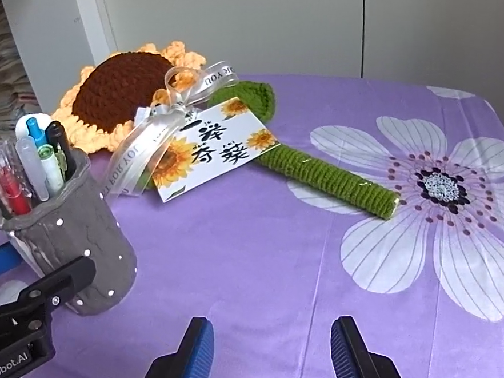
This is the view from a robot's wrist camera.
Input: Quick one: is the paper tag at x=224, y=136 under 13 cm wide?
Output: Yes
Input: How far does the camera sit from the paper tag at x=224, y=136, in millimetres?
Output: About 309 mm
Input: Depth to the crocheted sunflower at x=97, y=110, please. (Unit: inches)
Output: About 13.1 in
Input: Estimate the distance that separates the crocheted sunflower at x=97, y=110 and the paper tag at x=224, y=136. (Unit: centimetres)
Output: About 15.7 cm
